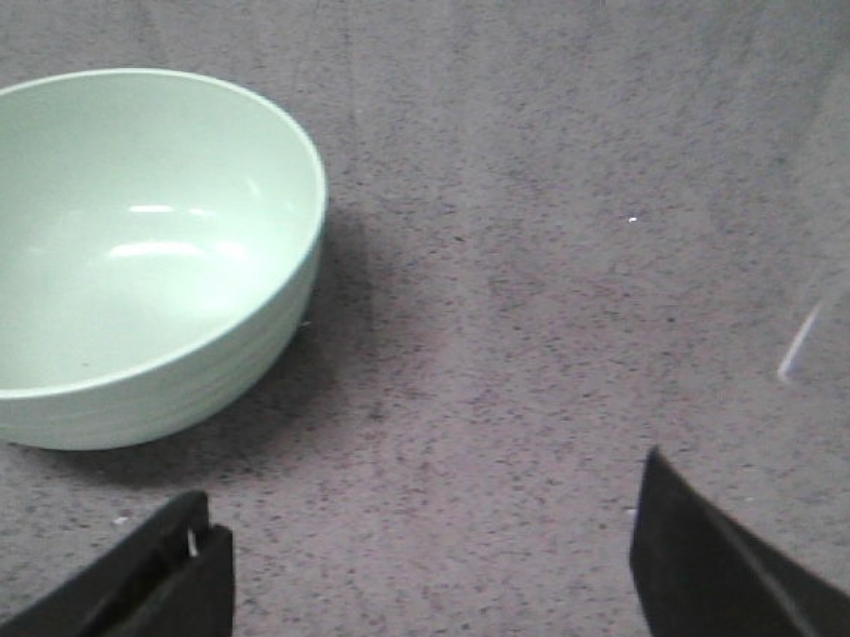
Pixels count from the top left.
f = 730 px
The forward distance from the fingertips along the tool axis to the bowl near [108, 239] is 27.5 cm.
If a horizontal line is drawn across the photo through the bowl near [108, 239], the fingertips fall below it.
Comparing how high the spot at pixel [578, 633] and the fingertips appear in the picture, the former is lower.
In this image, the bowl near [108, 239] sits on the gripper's left.
